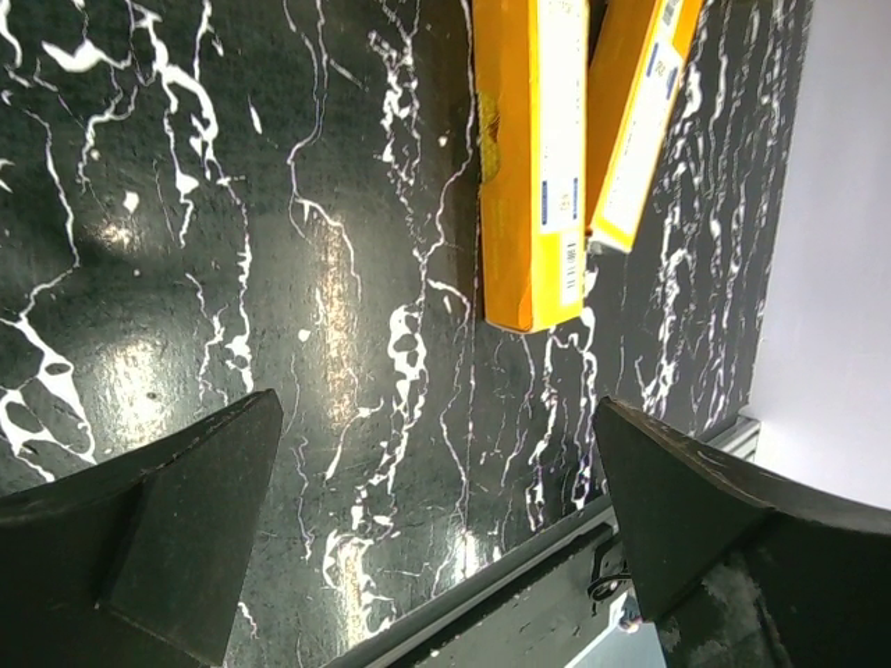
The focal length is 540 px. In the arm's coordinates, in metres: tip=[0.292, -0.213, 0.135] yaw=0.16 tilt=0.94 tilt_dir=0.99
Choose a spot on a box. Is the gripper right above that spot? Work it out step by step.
Box: at (531, 42)
Where the gripper would land: (250, 332)
Gap right in the picture: about 0.130 m
Gap up in the picture: about 0.135 m
Picture right, in the arm's axes = (cos(yaw), sin(yaw)) = (cos(0.16), sin(0.16)) = (0.987, 0.159)
Picture up, in the arm's axes = (-sin(yaw), cos(yaw)) = (-0.159, 0.987)
Move = gap right * picture right + gap up * picture up = 0.130 * (0.987, 0.159) + 0.135 * (-0.159, 0.987) = (0.107, 0.154) m
New position = tip + move = (0.292, -0.213) + (0.107, 0.154) = (0.399, -0.059) m
Length of the move = sqrt(0.107^2 + 0.154^2) = 0.188 m
Lined up (within 0.02 m)? 0.188 >= 0.02, so no
